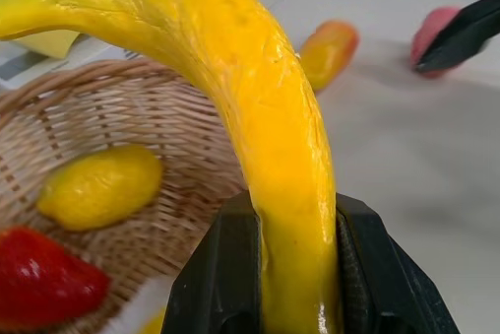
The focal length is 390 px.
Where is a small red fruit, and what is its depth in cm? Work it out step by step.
Pixel: (21, 278)
Endpoints: (2, 331), (57, 243)
Span in pixels = √((57 - 2)² + (331 - 243)²) = 104 px
True span ≈ 5.3 cm
Depth = focal length · true span / span in pixels = 390 · 5.3 / 104 = 19.9 cm
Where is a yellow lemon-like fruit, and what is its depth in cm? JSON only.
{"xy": [100, 185], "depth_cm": 24.2}
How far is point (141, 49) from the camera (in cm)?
10.9
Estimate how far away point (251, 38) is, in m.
0.086
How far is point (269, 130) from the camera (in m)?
0.081
